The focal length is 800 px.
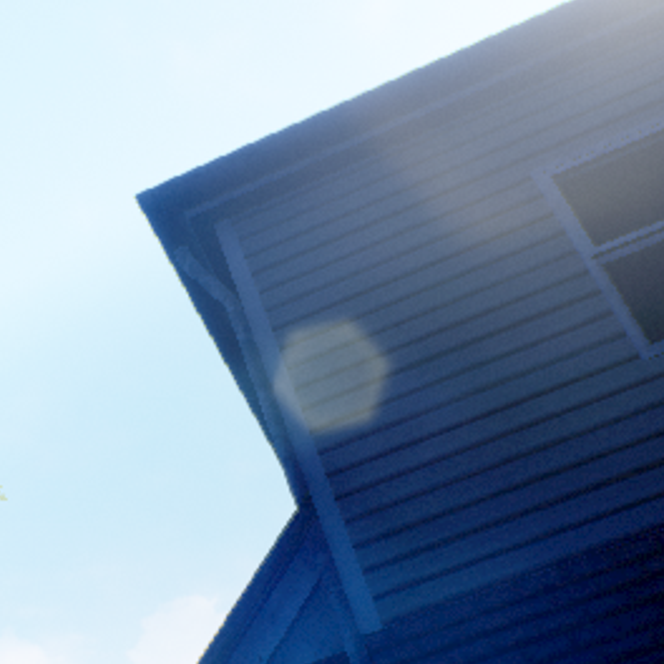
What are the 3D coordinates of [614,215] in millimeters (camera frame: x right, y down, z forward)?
(2454, -933, 7855)

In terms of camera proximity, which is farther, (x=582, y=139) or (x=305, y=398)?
(x=582, y=139)

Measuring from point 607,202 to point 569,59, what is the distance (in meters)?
1.75

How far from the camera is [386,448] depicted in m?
5.00

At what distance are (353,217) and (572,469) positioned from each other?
2.36 m

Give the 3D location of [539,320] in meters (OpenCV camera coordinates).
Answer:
(1.26, -0.02, 5.31)

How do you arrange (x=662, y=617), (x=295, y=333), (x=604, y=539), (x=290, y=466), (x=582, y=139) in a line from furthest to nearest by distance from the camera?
(x=582, y=139)
(x=295, y=333)
(x=290, y=466)
(x=604, y=539)
(x=662, y=617)

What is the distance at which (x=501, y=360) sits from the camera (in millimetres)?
5196

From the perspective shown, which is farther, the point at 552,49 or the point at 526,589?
the point at 552,49

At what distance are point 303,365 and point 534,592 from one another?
6.76 ft

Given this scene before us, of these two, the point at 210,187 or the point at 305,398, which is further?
the point at 210,187

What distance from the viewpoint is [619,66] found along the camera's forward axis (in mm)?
6282

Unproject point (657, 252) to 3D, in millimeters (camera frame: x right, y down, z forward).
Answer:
(3119, -663, 8605)

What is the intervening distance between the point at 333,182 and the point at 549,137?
4.84 feet

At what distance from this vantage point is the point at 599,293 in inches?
210

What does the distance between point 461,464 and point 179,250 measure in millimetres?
2710

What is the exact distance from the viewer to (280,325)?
562cm

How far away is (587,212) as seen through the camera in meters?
7.68

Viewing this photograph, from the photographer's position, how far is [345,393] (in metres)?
5.25

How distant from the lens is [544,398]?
5.01m

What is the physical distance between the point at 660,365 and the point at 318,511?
7.10ft

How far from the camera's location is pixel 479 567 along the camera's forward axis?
450 cm

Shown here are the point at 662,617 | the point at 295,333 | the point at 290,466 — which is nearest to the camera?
the point at 662,617
